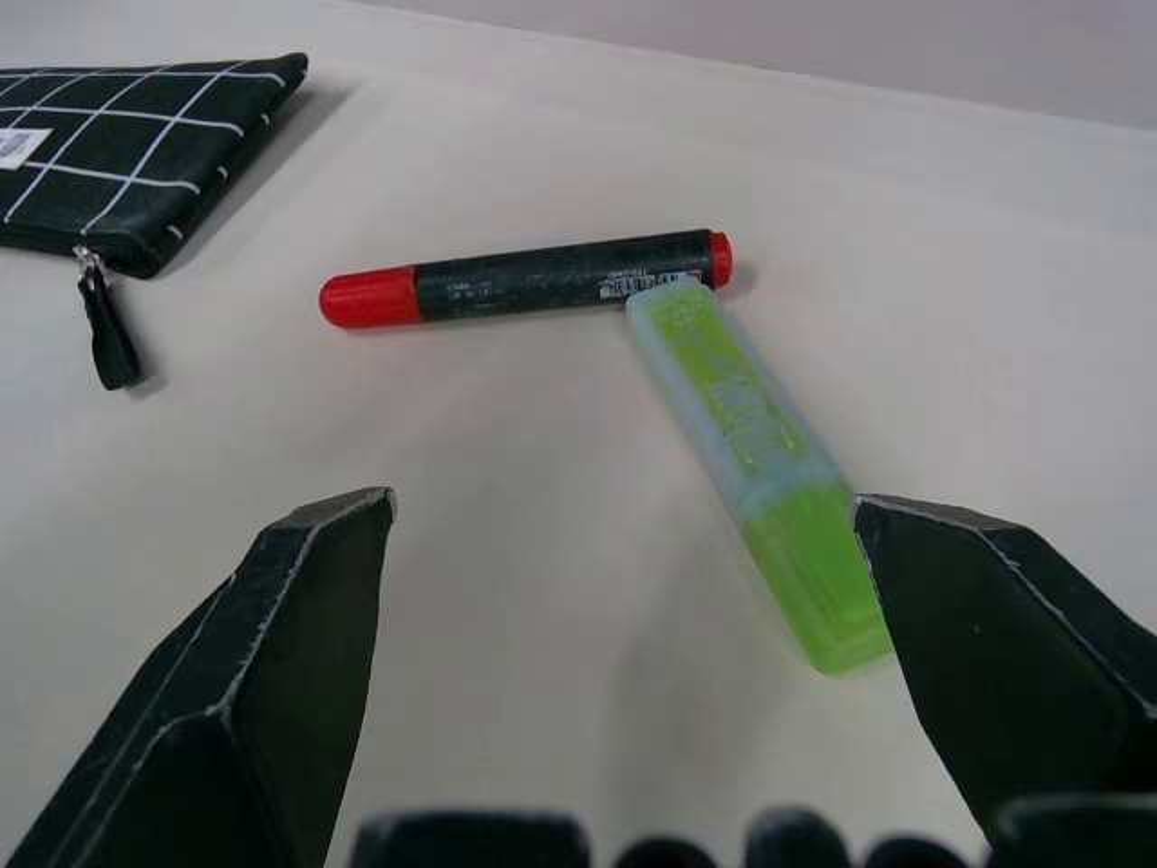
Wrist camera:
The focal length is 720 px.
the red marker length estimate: 126 mm.
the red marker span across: 18 mm.
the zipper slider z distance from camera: 224 mm.
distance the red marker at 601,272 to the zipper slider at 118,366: 155 mm.
